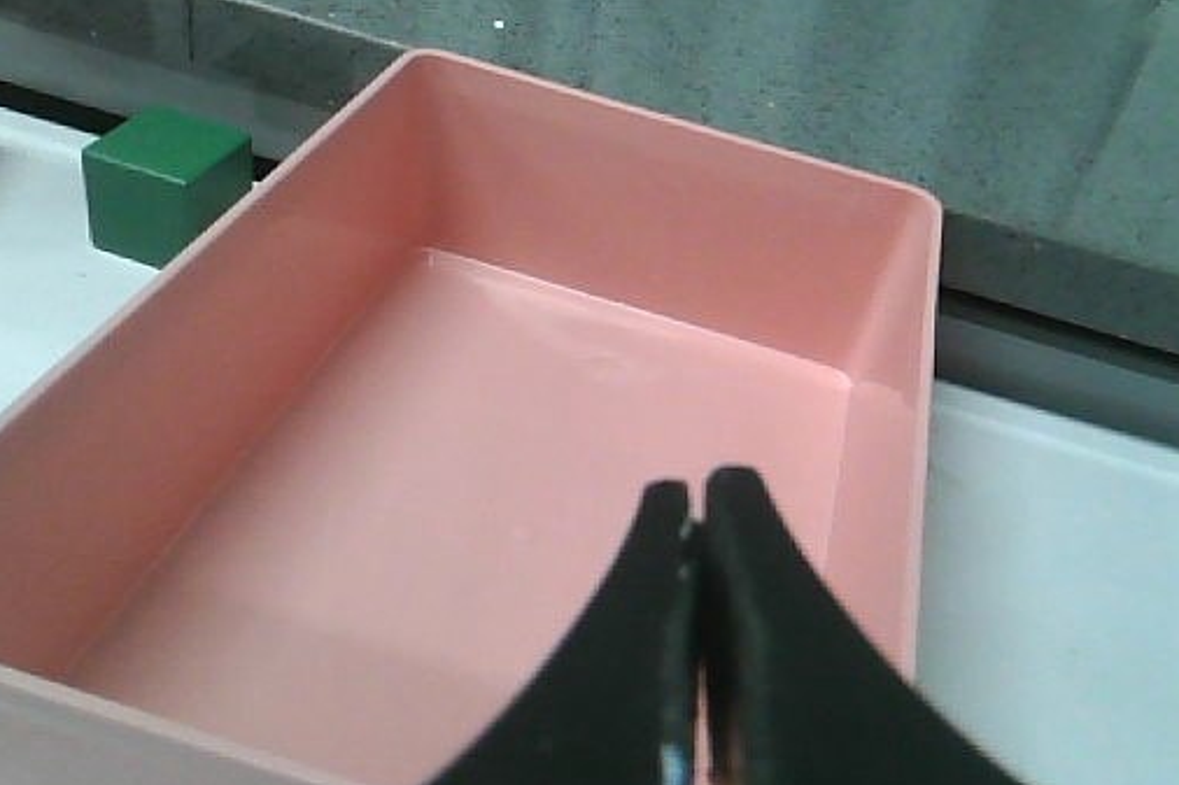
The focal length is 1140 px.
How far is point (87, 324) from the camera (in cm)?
46.8
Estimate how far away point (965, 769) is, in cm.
6.6
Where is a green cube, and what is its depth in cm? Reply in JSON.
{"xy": [166, 171], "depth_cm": 47.8}
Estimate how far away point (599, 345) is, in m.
0.516
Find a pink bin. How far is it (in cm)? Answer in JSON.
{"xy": [311, 508], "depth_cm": 40.8}
